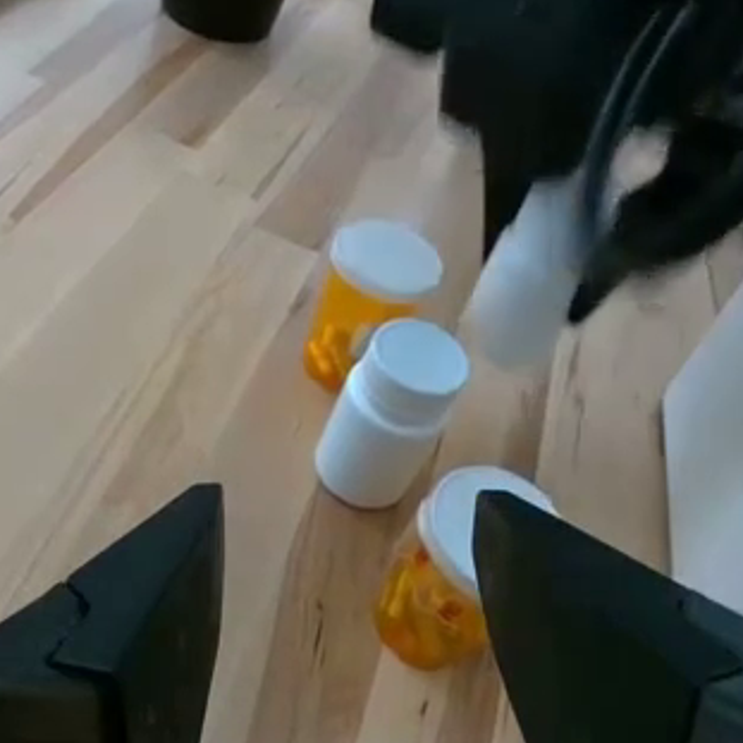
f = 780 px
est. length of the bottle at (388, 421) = 7.5 centimetres
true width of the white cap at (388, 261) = 4.6 centimetres
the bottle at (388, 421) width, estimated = 3.8 centimetres
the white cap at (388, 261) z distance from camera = 31.0 centimetres
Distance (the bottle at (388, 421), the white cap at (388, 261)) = 7.3 centimetres
